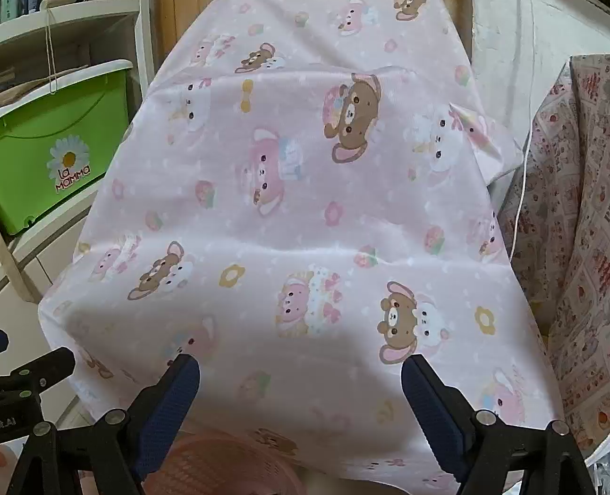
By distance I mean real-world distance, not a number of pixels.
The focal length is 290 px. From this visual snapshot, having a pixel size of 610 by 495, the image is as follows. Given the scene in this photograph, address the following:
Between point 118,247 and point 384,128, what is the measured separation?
0.36 meters

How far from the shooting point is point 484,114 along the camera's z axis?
316 mm

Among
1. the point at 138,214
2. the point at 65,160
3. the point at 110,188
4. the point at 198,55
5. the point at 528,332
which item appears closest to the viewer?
the point at 528,332

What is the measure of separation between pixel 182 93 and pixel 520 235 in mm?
526

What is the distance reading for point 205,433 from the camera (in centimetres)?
33.3

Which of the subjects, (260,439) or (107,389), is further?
(107,389)

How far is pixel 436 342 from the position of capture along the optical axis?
0.731ft

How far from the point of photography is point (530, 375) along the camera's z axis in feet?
0.59

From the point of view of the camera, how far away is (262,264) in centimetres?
31.4

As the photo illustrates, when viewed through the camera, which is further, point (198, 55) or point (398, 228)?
point (198, 55)

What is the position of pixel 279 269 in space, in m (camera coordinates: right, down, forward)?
(-0.027, 0.023, 0.307)

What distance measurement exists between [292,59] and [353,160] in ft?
0.82

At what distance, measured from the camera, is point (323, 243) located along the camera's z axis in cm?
31.8

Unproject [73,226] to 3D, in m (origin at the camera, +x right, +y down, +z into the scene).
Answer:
(-0.487, -0.059, 0.472)

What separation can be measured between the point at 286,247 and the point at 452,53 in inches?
14.67

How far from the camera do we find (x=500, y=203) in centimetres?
41.8

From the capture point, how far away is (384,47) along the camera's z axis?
35.4 centimetres

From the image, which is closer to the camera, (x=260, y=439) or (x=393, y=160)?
(x=260, y=439)

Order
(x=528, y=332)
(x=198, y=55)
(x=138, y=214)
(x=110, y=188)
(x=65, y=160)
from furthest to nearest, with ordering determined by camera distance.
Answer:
(x=65, y=160)
(x=198, y=55)
(x=138, y=214)
(x=110, y=188)
(x=528, y=332)

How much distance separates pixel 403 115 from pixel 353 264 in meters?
0.16

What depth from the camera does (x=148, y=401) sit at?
0.227 feet

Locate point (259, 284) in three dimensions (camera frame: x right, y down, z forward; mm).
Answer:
(-45, 37, 289)

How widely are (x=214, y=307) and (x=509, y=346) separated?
11.23 inches
